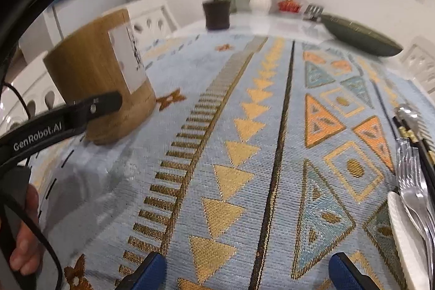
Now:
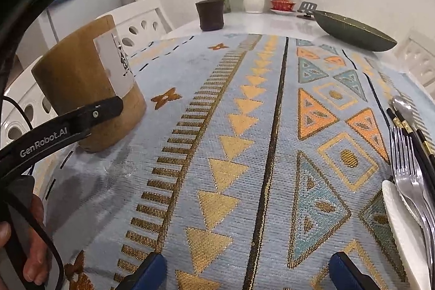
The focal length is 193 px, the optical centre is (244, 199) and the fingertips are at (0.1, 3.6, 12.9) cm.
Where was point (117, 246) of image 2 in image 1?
[119, 252]
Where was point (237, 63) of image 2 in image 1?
[243, 64]
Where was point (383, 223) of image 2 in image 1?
[386, 235]
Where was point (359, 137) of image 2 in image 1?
[365, 146]
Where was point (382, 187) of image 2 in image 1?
[387, 198]
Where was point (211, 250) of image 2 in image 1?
[215, 260]
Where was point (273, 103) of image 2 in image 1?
[279, 108]
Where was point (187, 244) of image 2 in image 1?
[190, 252]
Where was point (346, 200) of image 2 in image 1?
[351, 211]
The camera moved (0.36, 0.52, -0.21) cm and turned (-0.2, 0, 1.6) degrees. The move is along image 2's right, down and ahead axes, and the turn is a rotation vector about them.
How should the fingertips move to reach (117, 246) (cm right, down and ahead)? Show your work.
In image 1: (119, 252)
Lens distortion: too large to triangulate
Estimated depth: about 11.2 cm
Right of the camera: about -9.0 cm
Down from the camera: about 3.3 cm
Offset = (right, down, depth) - fingertips = (-9.0, 3.3, 11.2) - (0.1, 3.6, 12.9) = (-9.1, -0.3, -1.7) cm
Between the fingers? no
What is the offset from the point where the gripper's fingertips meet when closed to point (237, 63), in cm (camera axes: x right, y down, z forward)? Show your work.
In image 1: (243, 64)
Lens distortion: too large to triangulate
Estimated depth: about 22.4 cm
Right of the camera: about -1.1 cm
Down from the camera: about -19.3 cm
Offset = (right, down, depth) - fingertips = (-1.1, -19.3, 22.4) - (0.1, 3.6, 12.9) = (-1.2, -22.9, 9.5) cm
Between the fingers? no
